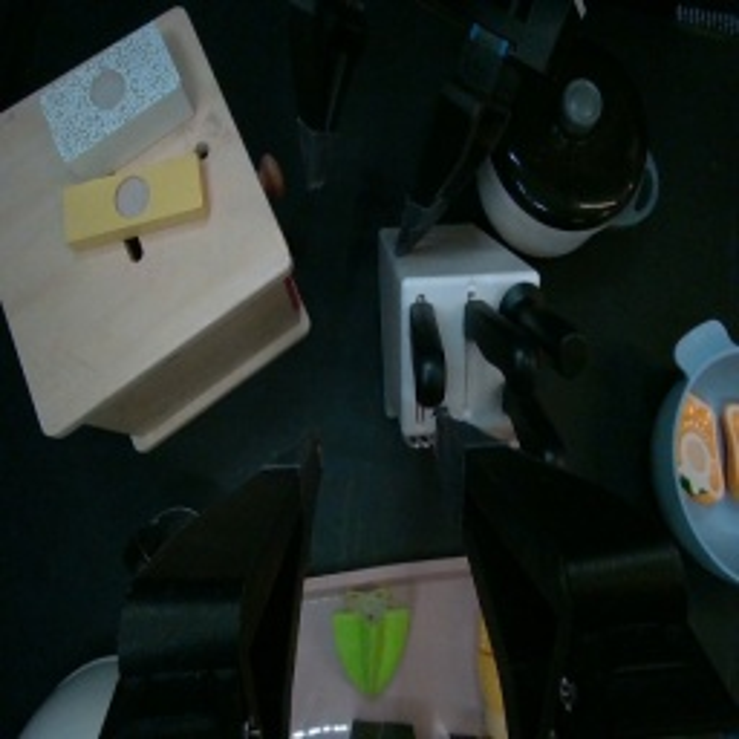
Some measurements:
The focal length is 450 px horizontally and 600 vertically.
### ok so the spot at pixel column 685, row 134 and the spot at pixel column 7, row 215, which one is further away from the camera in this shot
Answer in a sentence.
Of the spot at pixel column 685, row 134 and the spot at pixel column 7, row 215, the one sitting further away is the spot at pixel column 685, row 134.

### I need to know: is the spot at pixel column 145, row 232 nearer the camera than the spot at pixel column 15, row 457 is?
yes

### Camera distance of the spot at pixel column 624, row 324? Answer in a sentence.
The range from the camera to the spot at pixel column 624, row 324 is 34.7 centimeters.

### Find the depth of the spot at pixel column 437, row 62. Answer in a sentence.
From the look of it, the spot at pixel column 437, row 62 is 37.5 centimeters from the camera.

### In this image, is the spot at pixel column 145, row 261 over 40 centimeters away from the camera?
no

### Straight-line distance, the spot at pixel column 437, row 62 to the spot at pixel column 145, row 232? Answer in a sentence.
The segment joining the spot at pixel column 437, row 62 and the spot at pixel column 145, row 232 has a length of 26.0 centimeters.

